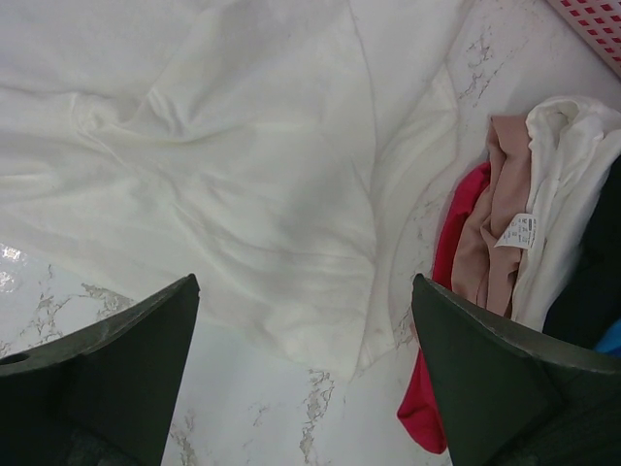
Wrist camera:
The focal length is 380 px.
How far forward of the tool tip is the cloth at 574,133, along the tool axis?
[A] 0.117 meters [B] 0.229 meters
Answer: [A] 0.117 meters
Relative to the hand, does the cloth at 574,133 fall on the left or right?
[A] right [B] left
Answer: [A] right
